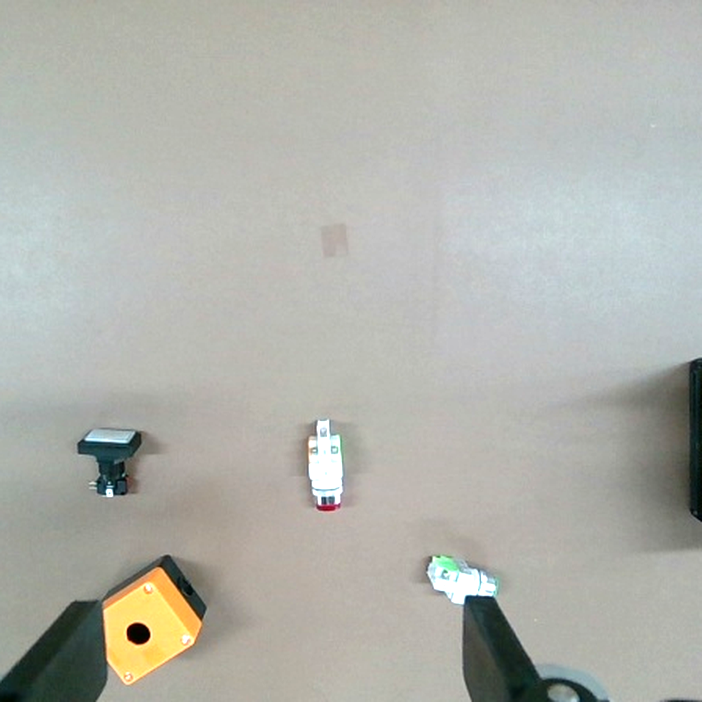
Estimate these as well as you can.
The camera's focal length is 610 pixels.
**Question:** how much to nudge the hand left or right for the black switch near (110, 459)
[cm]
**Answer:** left 18.8 cm

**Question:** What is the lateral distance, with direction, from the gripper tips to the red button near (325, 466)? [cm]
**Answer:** right 0.9 cm

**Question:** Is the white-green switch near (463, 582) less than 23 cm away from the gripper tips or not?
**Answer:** no

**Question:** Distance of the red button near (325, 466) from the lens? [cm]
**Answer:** approximately 55.2 cm

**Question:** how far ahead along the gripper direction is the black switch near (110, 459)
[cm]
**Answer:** approximately 39.0 cm

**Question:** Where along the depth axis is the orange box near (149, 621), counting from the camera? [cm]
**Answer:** approximately 54.1 cm

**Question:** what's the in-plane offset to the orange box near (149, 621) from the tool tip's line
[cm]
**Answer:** left 14.8 cm, then down 18.4 cm

